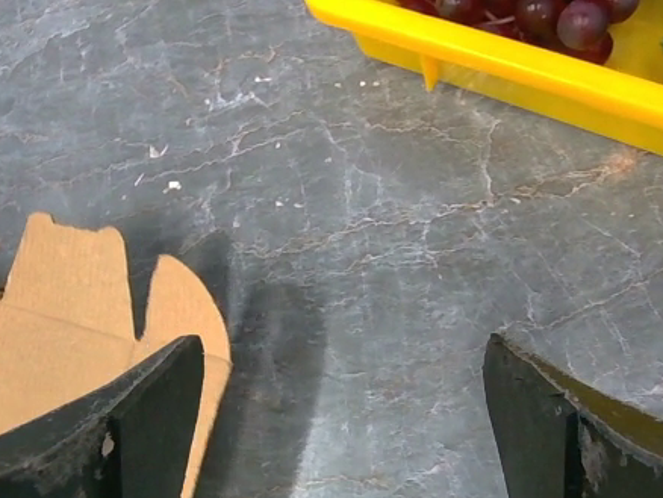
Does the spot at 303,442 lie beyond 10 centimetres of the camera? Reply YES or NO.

YES

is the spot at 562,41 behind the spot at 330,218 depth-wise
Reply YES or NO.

NO

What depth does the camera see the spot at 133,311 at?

The depth at the spot at 133,311 is 31.9 centimetres.

